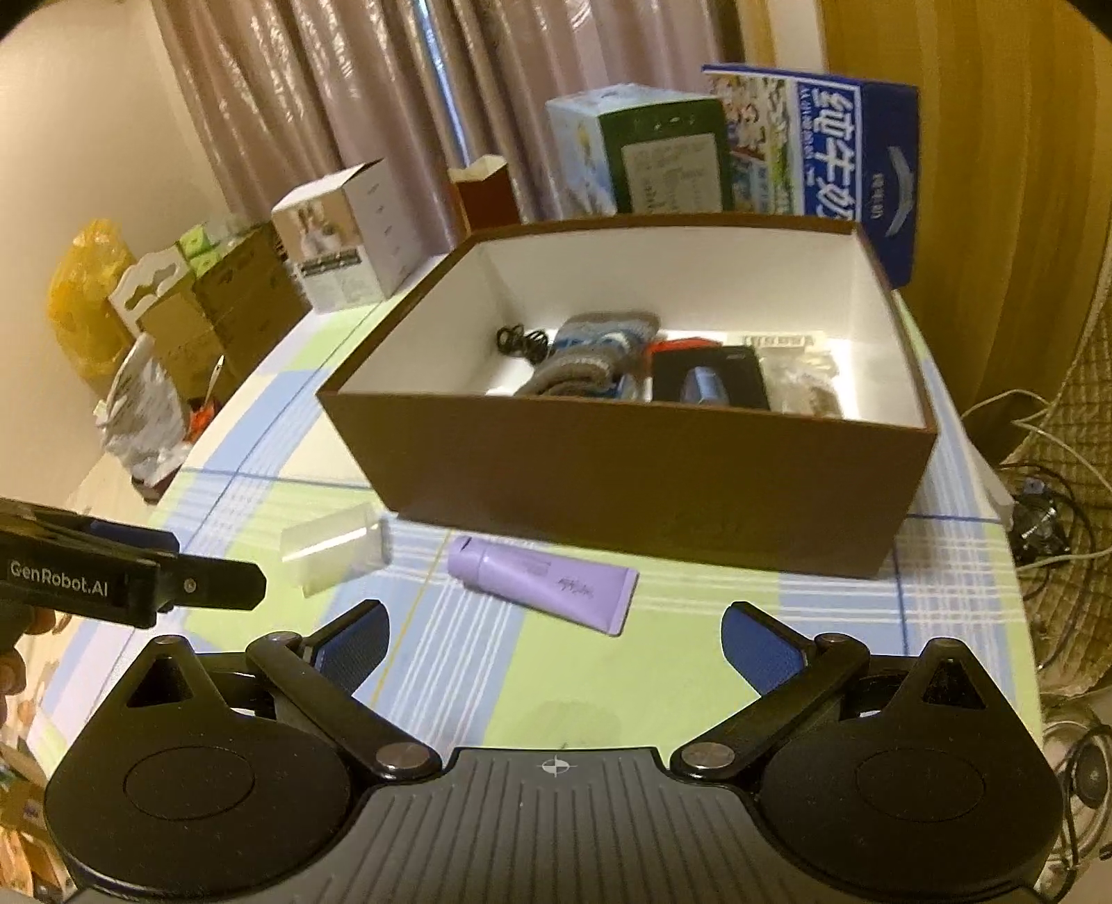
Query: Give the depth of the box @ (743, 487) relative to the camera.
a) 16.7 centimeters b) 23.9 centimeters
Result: b
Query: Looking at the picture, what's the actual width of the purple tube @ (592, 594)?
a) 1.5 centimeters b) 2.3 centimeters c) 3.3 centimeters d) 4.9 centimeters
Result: c
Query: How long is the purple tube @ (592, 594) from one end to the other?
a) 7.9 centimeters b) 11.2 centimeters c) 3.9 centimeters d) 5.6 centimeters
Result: b
